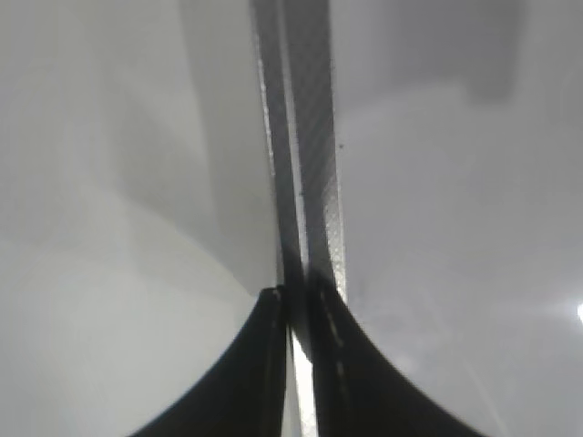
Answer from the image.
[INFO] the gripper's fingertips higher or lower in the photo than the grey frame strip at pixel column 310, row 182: Lower.
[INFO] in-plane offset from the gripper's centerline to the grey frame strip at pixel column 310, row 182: Right 0.1 in, then up 1.4 in.
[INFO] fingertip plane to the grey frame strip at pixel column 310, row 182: 0.8 in.
